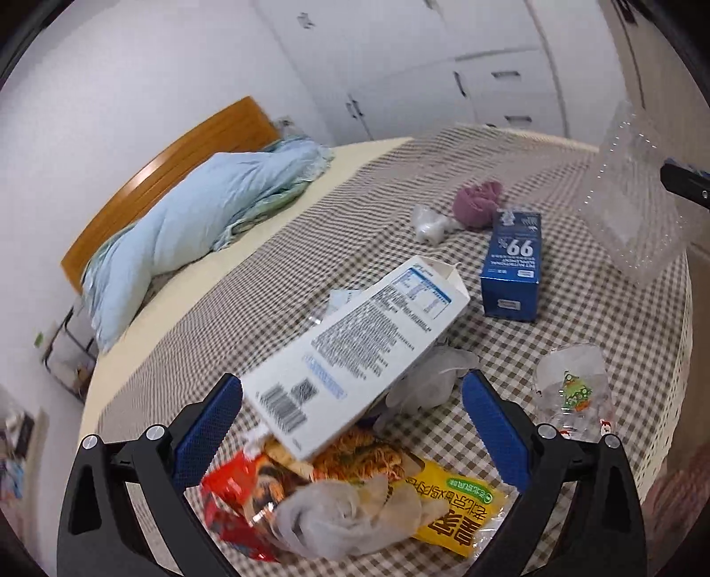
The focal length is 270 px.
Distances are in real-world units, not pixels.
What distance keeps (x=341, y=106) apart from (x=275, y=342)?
183.4 cm

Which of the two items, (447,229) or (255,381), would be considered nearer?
(255,381)

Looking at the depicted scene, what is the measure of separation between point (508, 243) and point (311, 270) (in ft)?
1.142

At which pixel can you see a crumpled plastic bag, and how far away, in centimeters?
(346, 519), 13.7 centimeters

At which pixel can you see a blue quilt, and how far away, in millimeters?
[200,222], 880 millimeters

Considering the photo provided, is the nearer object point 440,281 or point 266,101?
point 440,281

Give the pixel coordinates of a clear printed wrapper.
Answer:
(573, 391)

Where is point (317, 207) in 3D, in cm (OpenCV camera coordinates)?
(-9.5, -25.5, 73.6)

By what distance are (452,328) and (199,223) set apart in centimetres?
95.2

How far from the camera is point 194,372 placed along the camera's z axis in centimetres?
44.9

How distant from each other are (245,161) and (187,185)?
0.886ft

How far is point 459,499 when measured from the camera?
0.144 metres

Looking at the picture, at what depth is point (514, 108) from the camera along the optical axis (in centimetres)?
77.8

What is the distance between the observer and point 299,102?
1658 millimetres

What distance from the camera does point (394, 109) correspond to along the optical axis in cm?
129.2

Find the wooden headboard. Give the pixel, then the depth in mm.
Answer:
(178, 164), 1340 mm

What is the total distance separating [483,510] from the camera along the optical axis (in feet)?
0.434

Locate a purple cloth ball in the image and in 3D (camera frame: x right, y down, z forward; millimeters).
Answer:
(477, 202), at (184, -138, 349)

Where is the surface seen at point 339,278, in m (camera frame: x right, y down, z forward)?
(-0.018, -0.031, 0.434)

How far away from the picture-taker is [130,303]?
3.171ft

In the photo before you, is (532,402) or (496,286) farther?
(496,286)

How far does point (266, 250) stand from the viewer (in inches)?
26.44

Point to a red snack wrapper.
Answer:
[231,493]
